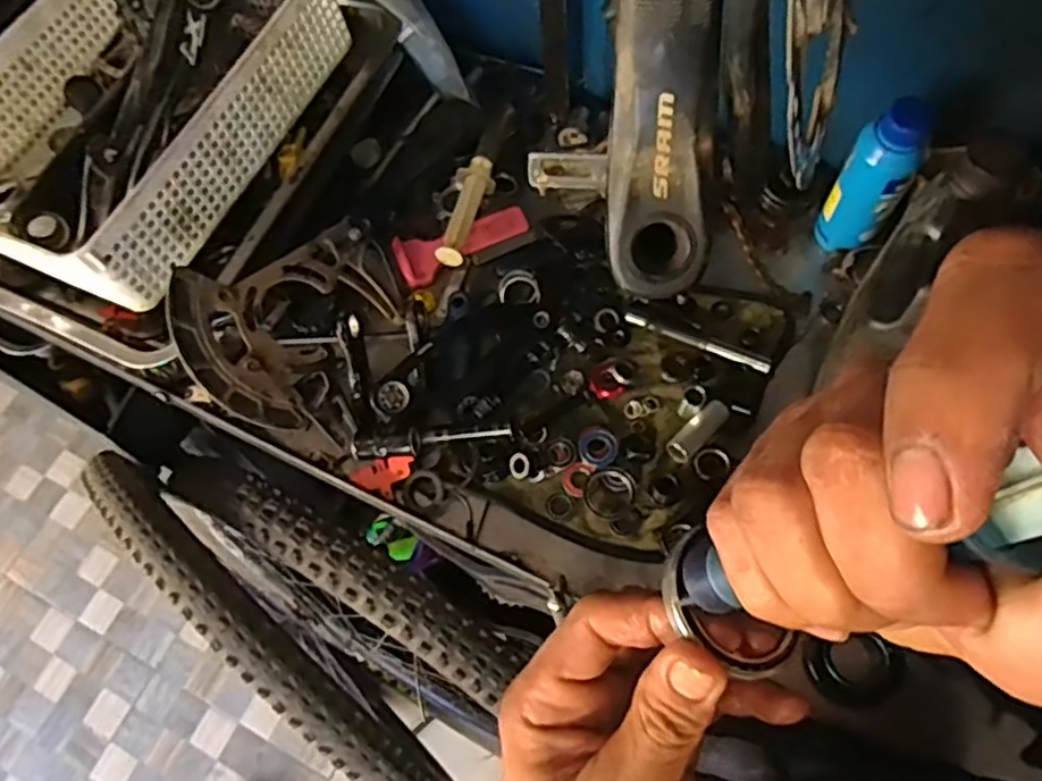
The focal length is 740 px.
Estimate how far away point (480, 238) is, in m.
0.648
